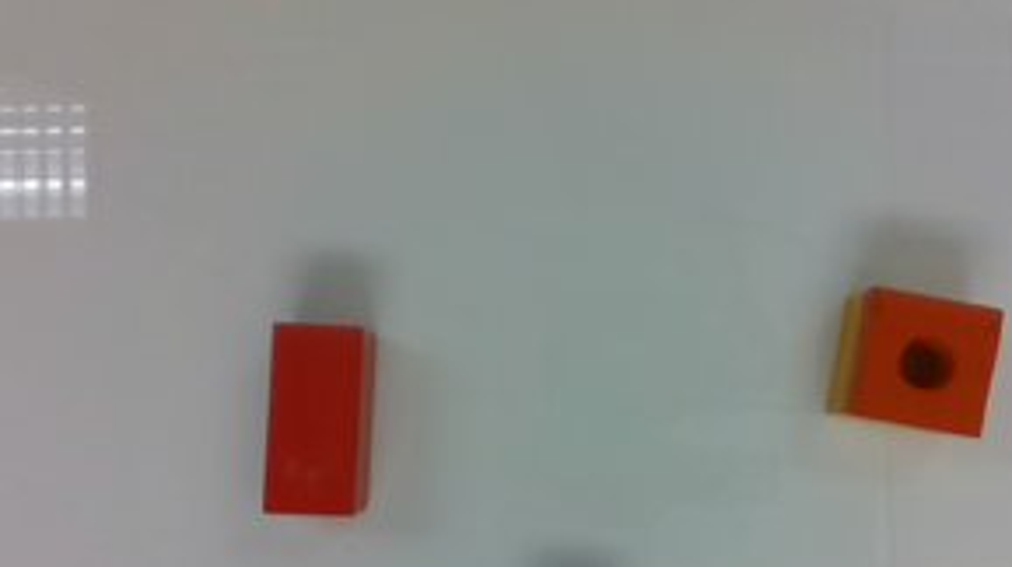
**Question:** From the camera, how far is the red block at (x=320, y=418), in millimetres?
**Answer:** roughly 334 mm

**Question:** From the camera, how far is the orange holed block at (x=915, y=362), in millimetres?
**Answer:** roughly 345 mm

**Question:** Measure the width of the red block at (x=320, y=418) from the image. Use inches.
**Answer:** roughly 1.2 in

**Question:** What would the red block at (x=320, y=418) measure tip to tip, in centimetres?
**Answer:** roughly 5.9 cm

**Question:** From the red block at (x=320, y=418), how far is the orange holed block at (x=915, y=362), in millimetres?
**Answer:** roughly 189 mm

